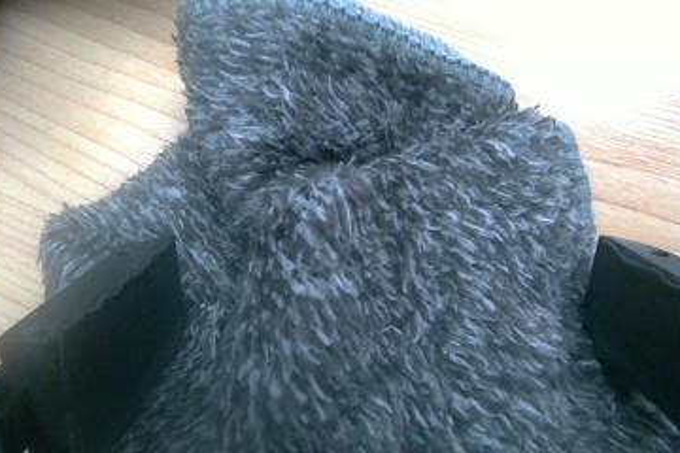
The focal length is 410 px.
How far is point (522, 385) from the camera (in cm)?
7.7
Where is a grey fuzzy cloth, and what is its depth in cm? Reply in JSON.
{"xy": [361, 246], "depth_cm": 8.5}
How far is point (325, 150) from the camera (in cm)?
9.7
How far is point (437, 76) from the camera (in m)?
0.097
